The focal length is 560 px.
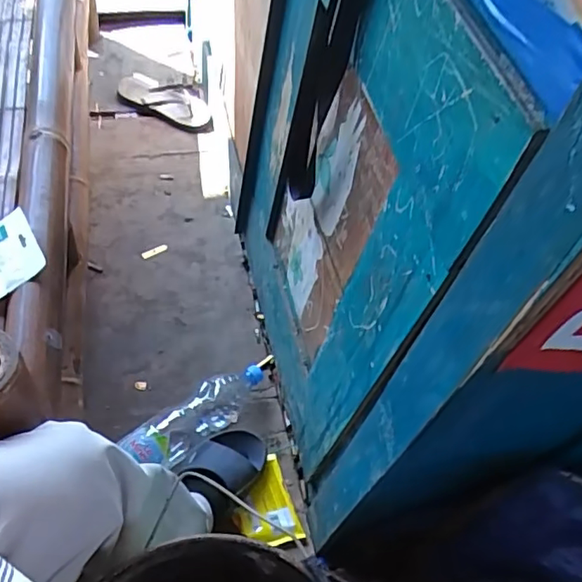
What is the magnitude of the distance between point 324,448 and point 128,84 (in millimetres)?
1147

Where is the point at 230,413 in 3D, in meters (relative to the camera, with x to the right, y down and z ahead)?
(-0.107, 0.218, 0.960)

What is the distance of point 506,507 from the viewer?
24.32 inches

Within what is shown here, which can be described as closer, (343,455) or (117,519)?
(117,519)

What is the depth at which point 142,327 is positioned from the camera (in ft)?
3.510

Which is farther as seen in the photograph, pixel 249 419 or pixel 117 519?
pixel 249 419

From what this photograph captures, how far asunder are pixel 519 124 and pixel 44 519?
1.383 ft

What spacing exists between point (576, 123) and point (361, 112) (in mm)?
344

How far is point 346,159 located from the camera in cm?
73.3

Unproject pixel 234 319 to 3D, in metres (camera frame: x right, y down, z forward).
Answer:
(-0.117, 0.063, 1.110)

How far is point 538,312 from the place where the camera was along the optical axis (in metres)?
0.402

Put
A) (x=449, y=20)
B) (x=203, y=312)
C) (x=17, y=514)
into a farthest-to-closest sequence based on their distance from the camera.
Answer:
(x=203, y=312) → (x=449, y=20) → (x=17, y=514)

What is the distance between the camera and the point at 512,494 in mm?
609

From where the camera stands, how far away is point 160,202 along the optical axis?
1.289m

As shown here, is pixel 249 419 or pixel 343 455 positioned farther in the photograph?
pixel 249 419

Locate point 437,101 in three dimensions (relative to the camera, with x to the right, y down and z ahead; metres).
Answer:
(0.104, -0.138, 0.507)

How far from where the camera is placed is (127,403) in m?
0.966

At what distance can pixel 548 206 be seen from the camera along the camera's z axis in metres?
0.384

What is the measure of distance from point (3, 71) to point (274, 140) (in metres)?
0.505

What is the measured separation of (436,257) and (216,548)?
324 mm

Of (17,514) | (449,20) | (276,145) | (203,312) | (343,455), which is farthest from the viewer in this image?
(203,312)

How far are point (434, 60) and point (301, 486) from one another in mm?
666

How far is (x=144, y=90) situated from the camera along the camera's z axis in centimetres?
148.2
